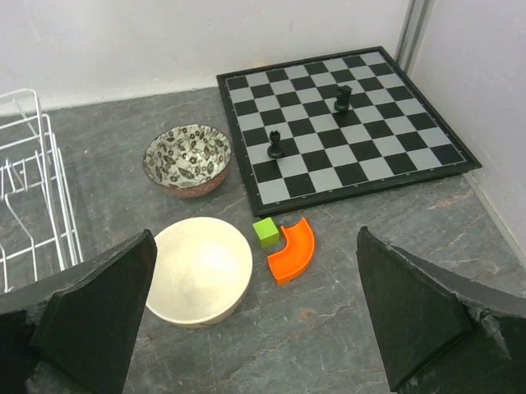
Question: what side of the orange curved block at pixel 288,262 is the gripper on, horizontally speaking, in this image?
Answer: left

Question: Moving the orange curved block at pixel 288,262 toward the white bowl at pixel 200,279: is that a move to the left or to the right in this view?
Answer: left

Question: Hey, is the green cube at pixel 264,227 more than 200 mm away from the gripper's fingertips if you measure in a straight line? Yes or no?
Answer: yes

